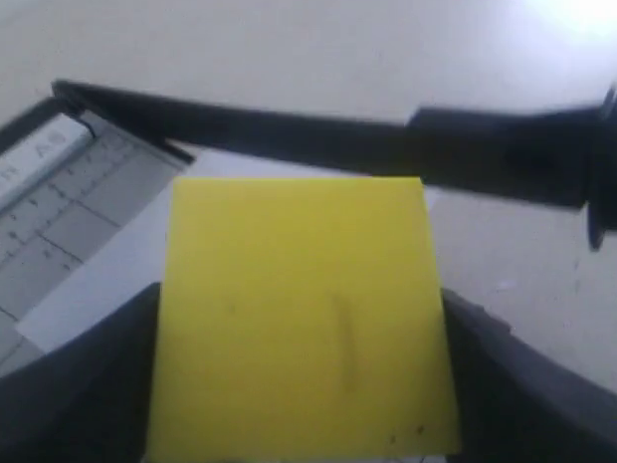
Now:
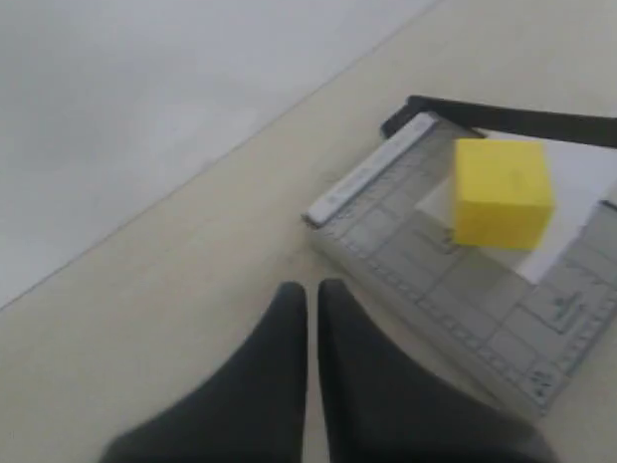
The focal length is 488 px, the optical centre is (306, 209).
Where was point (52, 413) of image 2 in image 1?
out of view
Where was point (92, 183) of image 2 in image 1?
out of view
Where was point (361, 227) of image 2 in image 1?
out of view
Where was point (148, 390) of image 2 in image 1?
out of view
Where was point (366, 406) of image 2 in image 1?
on the gripper
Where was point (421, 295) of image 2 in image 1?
out of view
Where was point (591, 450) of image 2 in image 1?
out of view
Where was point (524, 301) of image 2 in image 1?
out of view
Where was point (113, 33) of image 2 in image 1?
out of view
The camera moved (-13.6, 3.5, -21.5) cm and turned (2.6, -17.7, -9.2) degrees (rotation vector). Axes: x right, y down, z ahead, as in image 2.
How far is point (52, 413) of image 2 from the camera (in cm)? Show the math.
Match in image 1: out of view, so can't triangulate
Depth ≈ 38.1 cm
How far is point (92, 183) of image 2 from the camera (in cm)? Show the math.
Match in image 1: out of view, so can't triangulate
Depth ≈ 42.7 cm
